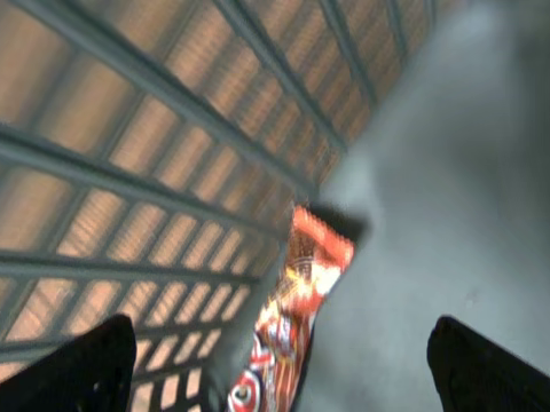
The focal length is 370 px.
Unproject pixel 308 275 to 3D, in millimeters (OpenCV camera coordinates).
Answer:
(23, 48, 259)

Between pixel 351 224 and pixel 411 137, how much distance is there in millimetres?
74

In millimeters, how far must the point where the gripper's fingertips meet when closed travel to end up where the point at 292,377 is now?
180

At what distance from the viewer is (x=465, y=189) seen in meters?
0.240

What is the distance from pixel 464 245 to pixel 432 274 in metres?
0.027

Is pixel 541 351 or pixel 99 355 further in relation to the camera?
pixel 541 351

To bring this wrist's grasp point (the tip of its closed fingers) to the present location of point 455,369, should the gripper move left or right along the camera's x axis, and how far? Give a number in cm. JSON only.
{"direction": "right", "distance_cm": 4.0}

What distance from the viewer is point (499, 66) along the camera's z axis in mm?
246

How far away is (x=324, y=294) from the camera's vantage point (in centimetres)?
26.1

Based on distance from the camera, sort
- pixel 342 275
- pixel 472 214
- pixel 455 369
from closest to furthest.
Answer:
pixel 455 369
pixel 472 214
pixel 342 275

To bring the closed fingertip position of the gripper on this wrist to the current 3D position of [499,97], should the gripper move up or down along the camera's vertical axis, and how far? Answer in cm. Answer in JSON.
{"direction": "up", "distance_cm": 10.6}

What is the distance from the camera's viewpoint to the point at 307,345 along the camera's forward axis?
0.260 metres

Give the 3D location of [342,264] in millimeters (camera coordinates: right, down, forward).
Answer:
(46, 41, 257)

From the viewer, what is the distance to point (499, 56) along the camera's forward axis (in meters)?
0.246

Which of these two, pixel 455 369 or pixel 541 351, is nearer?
pixel 455 369

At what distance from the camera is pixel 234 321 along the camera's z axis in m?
0.282

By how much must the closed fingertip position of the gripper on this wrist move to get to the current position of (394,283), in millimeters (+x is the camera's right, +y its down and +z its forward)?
(79, 17, 150)

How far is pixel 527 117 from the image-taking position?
0.235 metres

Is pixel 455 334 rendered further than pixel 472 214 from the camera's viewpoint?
No

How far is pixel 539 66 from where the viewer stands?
9.30 inches

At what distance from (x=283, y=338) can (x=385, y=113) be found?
0.576 feet

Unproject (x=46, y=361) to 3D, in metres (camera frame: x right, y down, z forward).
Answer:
(-0.044, 0.030, 0.071)

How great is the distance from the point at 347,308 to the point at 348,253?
0.038 meters

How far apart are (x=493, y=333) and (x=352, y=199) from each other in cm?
12.0

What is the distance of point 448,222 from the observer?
0.788ft

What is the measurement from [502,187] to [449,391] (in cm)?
19.0

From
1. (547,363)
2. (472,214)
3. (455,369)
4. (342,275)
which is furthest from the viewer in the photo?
(342,275)
